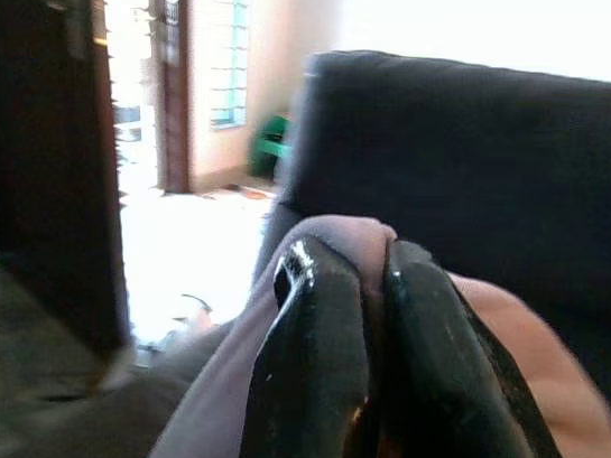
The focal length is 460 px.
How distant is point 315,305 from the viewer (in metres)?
0.06

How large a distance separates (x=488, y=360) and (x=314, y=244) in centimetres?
3.7

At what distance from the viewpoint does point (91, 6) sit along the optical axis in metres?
0.84

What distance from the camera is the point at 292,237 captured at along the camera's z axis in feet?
0.34

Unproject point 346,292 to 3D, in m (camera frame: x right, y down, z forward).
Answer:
(0.006, 0.009, 0.066)

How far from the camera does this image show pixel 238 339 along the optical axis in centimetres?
9.8

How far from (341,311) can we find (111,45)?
97.7 centimetres

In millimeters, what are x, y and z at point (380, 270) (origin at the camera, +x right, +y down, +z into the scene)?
(14, 8, 84)

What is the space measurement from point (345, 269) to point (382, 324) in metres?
0.01

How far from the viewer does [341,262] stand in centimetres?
7.8

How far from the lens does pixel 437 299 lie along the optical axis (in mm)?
68

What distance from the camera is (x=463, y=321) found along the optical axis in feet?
0.21

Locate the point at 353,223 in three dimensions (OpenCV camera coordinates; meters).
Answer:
(0.010, -0.001, 0.095)

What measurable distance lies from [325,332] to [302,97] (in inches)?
22.33

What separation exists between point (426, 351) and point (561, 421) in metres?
0.06

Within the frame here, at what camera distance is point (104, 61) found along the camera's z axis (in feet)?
2.88

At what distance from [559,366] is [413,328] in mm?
64

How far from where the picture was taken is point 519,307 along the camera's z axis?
11.3cm
